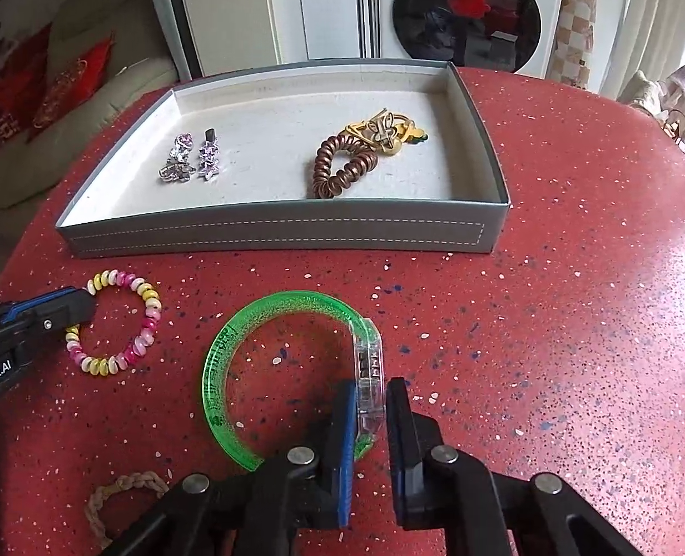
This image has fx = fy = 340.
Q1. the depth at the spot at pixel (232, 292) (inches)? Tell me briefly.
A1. Depth: 6.9 in.

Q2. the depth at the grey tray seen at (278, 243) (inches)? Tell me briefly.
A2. Depth: 7.2 in.

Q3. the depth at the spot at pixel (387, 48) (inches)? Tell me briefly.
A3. Depth: 38.5 in.

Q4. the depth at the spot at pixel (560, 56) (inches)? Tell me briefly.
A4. Depth: 34.2 in.

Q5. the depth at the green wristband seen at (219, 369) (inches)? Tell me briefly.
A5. Depth: 5.4 in.

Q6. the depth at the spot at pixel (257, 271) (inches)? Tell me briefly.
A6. Depth: 7.2 in.

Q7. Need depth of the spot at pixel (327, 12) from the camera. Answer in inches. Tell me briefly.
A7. Maybe 36.8 in.

